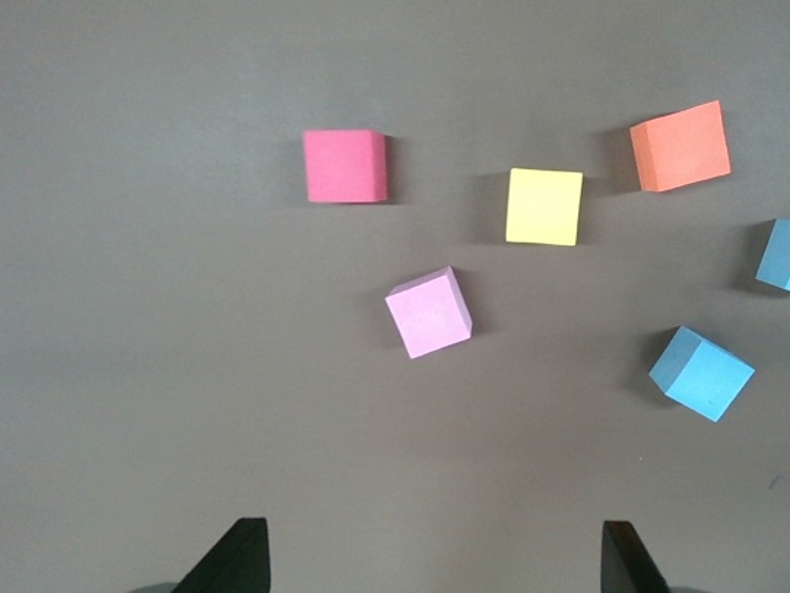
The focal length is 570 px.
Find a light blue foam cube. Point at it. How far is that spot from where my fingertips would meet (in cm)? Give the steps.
Where the fingertips would meet: pixel (434, 553), depth ≈ 16.4 cm
Light blue foam cube: pixel (701, 376), depth ≈ 52.6 cm
Ahead = object depth − fingertip depth = 52.6 − 16.4 = 36.2 cm
Right of the fingertips ≈ 22.6 cm
Down from the fingertips ≈ -2.8 cm
Straight-line distance = √(ahead² + right² + down²) = √(36.2² + 22.6² + (-2.8)²) = 42.8 cm
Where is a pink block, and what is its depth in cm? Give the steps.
Pixel: (428, 307)
Opposite edges: (417, 279), (442, 346)
Size in pixels = √((442 − 417)² + (346 − 279)²) = 72 px
Actual size ≈ 6.6 cm
Distance = focal length × actual size ÷ size in pixels = 570 × 6.6 ÷ 72 = 52.2 cm
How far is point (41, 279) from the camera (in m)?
0.583
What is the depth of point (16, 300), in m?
0.589
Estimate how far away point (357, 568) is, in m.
0.666
